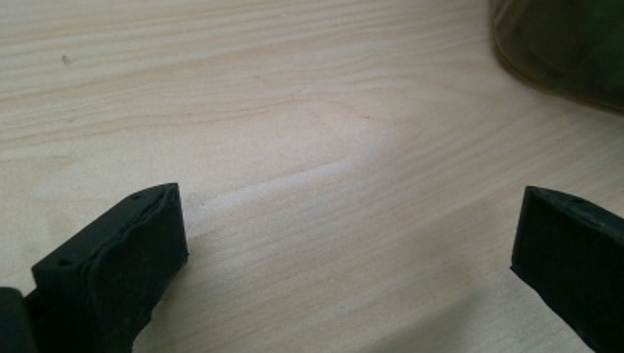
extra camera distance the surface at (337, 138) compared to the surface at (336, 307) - 1in
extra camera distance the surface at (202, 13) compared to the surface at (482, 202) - 1in
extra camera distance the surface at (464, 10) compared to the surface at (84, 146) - 2in
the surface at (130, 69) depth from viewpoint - 5in
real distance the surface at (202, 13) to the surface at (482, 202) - 5in
